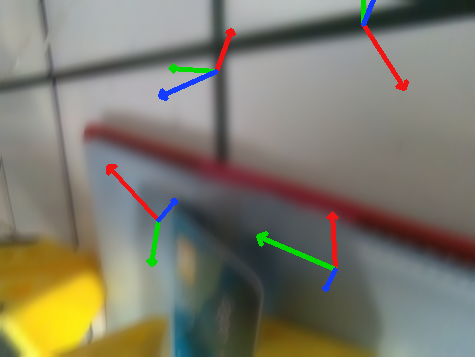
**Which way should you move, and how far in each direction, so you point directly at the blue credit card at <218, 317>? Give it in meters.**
right by 0.003 and up by 0.015

